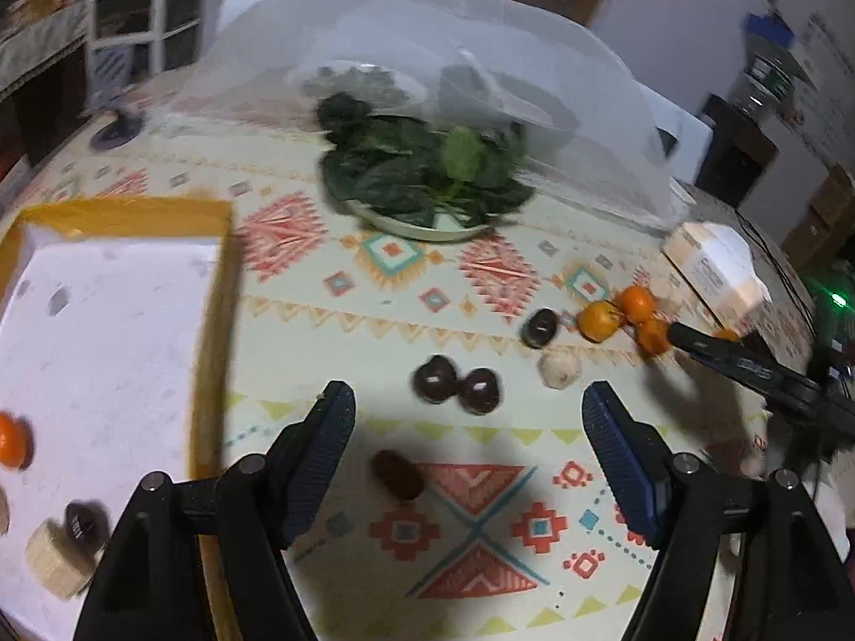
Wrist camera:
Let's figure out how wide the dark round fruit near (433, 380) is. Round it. 3 centimeters
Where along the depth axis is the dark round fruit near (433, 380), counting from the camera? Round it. 21 centimeters
